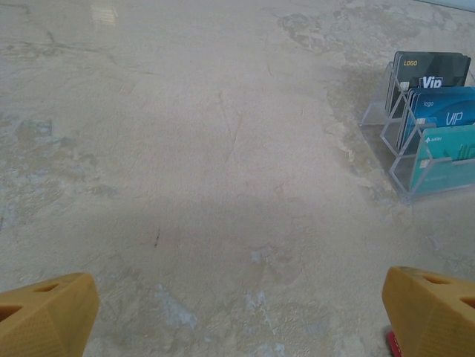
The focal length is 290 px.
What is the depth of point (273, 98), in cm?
30.2
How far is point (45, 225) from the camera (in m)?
0.193
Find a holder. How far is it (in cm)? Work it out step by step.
Location: (444, 174)
Edges: (371, 101), (447, 190)
Span in the image = sqrt((447 - 371)^2 + (190 - 101)^2) = 117 px
True span ≈ 11.2 cm
Distance = focal length * true span / span in the image = 290 * 11.2 / 117 = 27.8 cm
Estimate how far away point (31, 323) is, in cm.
6.7
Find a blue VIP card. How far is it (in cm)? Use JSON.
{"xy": [449, 144], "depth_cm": 25.9}
